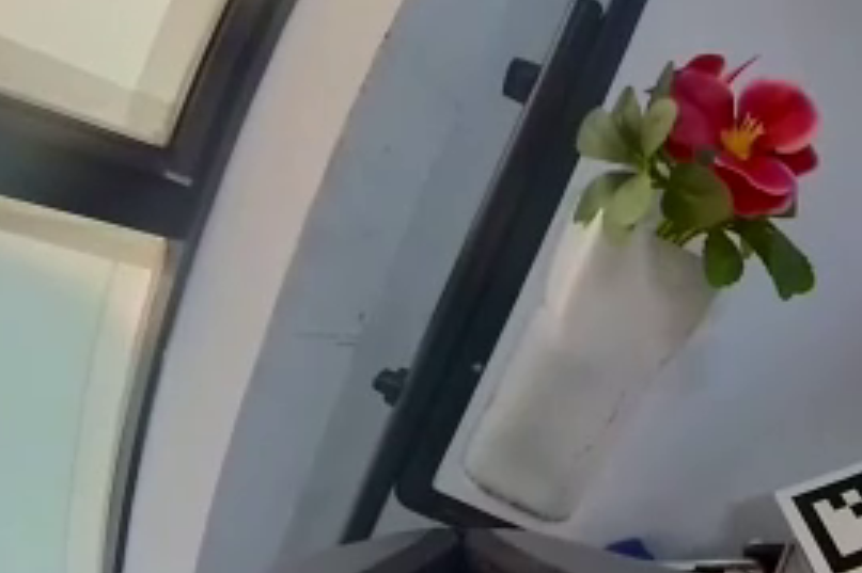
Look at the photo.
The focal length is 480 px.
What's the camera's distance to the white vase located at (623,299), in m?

Approximately 0.204 m.

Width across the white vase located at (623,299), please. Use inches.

I'd say 2.4 in.

